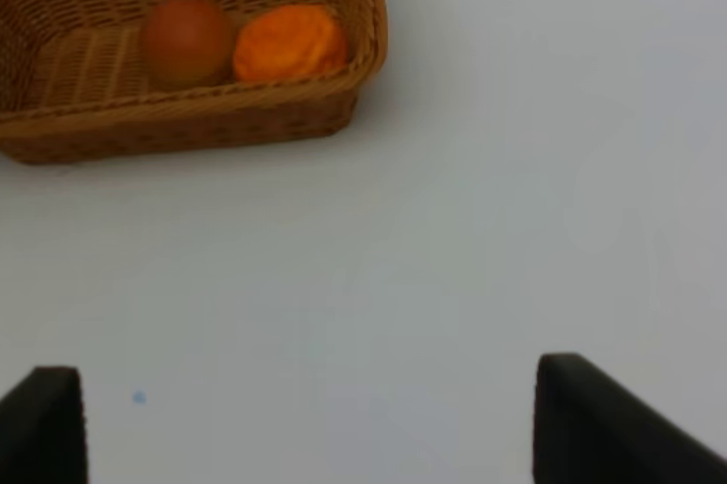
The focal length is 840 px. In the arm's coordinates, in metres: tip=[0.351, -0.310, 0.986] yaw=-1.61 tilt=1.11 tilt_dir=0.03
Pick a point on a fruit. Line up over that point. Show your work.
Fruit: at (297, 41)
Going straight down, the gripper lands: below the picture
Error right in the picture ≈ -0.022 m
Error up in the picture ≈ 0.352 m
Picture right, in the arm's axes = (cos(yaw), sin(yaw)) = (cos(-1.61), sin(-1.61)) = (-0.039, -0.999)
Picture up, in the arm's axes = (-sin(yaw), cos(yaw)) = (0.999, -0.039)
Move = error right × picture right + error up × picture up = -0.022 × (-0.039, -0.999) + 0.352 × (0.999, -0.039) = (0.353, 0.008) m
Goal = tip + move = (0.351, -0.310) + (0.353, 0.008) = (0.704, -0.302) m
Length of the move = √(0.353² + 0.008²) = 0.353 m
Lined up before the move (within 0.02 m)? 0.353 ≥ 0.02, so no
